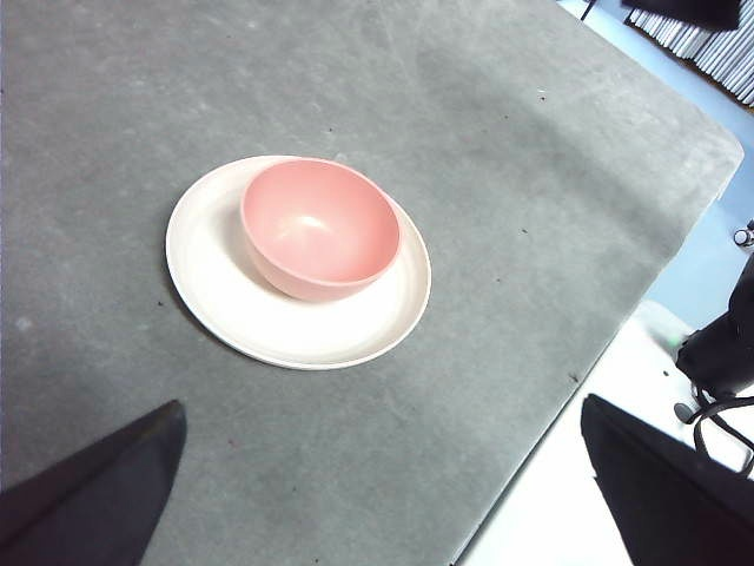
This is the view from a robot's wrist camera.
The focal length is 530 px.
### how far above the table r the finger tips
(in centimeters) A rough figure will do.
23

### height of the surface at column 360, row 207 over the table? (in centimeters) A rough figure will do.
4

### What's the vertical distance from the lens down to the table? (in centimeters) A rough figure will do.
34

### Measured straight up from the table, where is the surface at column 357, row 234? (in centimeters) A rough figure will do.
2

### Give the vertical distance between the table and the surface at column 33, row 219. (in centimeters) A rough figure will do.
0

